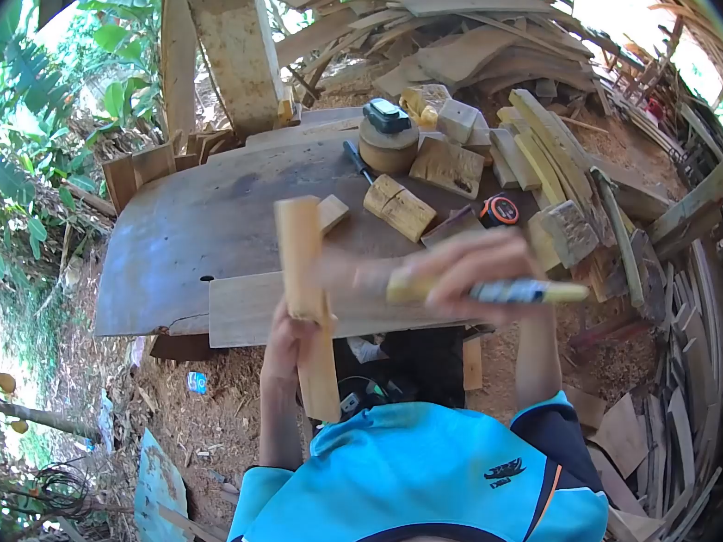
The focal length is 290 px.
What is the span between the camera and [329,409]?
0.940 feet

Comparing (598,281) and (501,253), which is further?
(598,281)

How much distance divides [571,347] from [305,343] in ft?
4.387

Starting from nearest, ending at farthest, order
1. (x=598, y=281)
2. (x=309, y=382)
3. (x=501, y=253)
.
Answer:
(x=501, y=253) → (x=309, y=382) → (x=598, y=281)

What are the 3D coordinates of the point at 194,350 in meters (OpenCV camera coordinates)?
(-0.800, 0.381, 1.161)

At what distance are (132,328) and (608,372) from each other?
1833 millimetres

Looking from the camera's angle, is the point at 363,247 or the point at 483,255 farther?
the point at 363,247

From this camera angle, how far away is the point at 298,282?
0.259m

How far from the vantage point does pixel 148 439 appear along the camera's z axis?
3.970 ft

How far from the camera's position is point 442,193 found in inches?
18.08

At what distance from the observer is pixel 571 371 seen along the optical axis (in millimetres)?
1014

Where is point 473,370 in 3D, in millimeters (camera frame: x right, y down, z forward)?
(450, 398, 1032)

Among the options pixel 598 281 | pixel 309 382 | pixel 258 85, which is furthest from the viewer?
pixel 258 85

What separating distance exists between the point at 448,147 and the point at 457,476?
1.579ft

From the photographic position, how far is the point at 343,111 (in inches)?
27.54

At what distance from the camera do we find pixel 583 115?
169.4 cm

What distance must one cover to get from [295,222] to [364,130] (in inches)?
10.33

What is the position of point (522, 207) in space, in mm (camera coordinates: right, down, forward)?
(300, -119, 461)

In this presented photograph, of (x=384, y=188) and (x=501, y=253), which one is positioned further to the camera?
(x=384, y=188)

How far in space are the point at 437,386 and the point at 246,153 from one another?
59.0 centimetres

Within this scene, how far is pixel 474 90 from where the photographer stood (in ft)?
5.165

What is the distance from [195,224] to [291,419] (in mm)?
375

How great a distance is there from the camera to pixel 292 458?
12.39 inches
